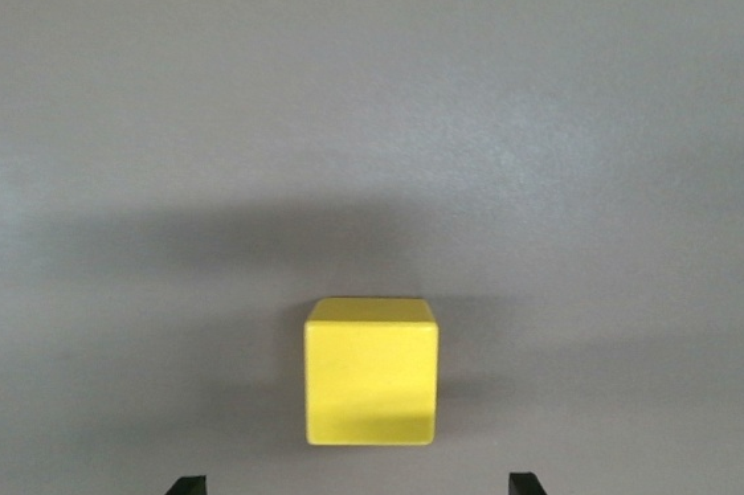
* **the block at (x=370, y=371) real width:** 0.050 m
